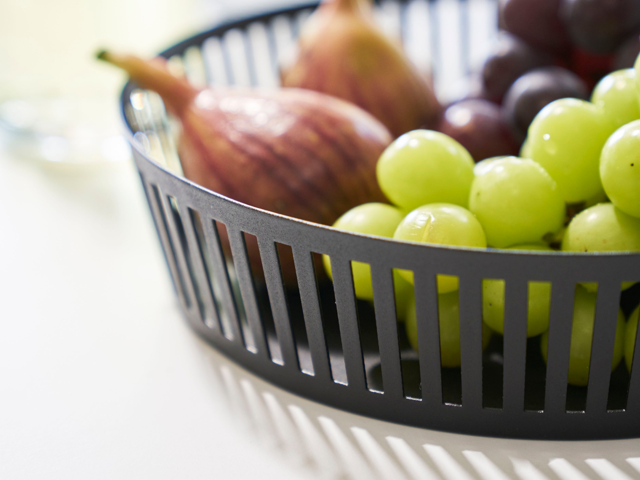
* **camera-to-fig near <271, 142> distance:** 30.1 centimetres
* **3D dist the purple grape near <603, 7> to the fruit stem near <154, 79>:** 13.6 centimetres
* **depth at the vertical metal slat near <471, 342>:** 23.7 centimetres
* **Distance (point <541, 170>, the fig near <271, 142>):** 7.9 centimetres
